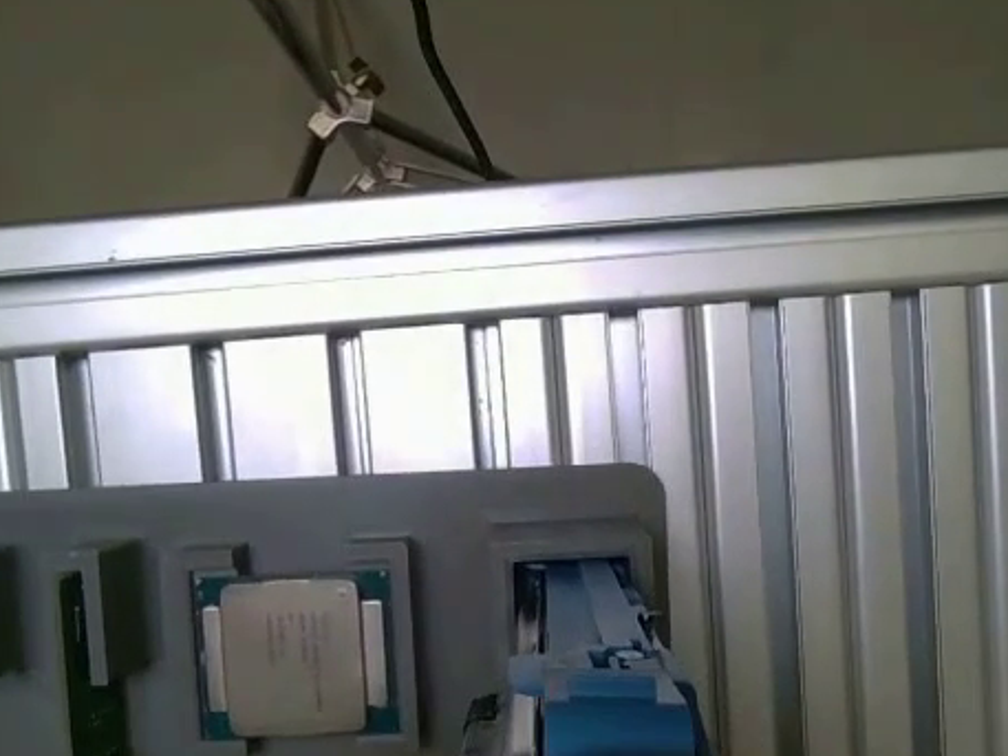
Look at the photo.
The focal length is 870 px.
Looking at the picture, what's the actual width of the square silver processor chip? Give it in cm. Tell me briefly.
About 3.7 cm, judging by the image.
